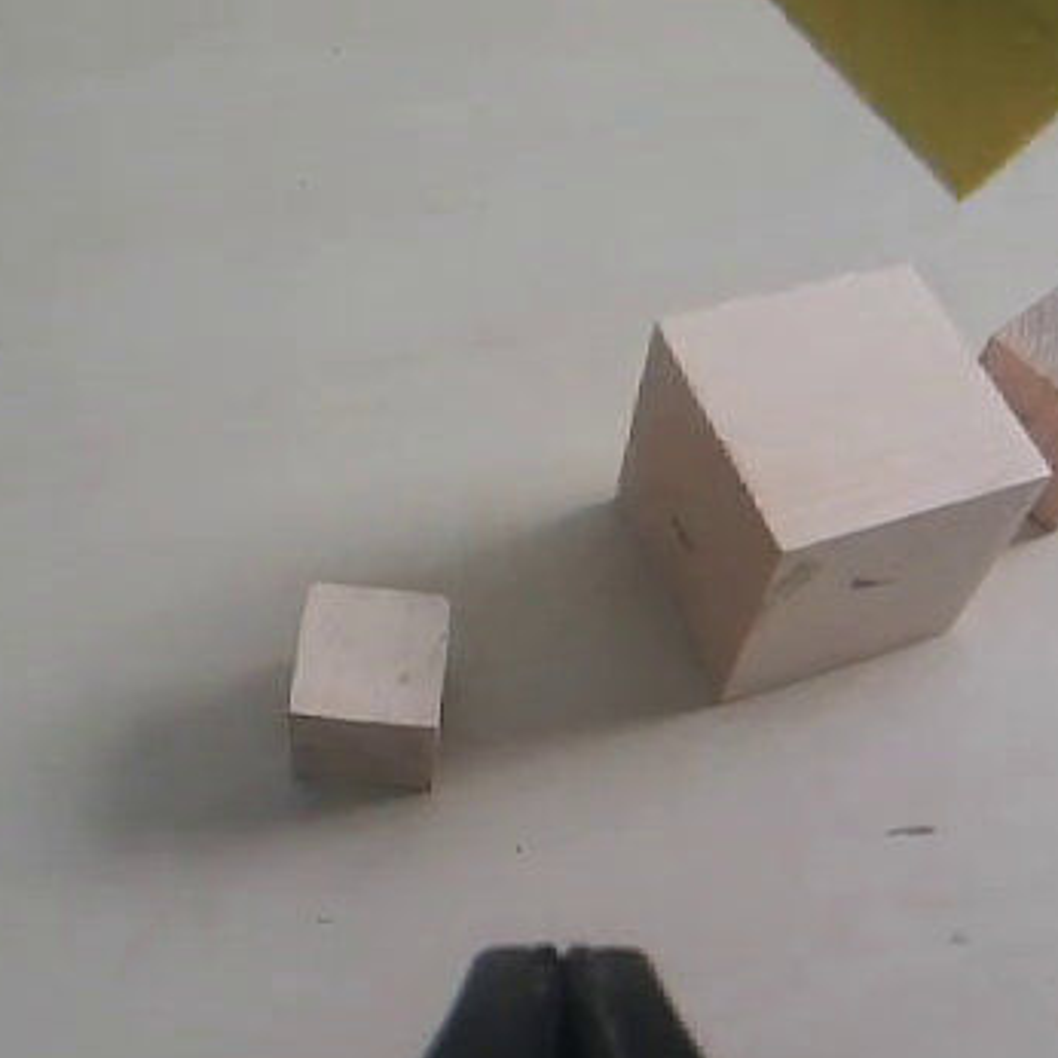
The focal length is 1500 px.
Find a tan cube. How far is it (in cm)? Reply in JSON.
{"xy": [833, 475], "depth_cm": 38.1}
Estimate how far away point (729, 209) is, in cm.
54.0
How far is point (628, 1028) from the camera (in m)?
0.101
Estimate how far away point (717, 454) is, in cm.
38.7
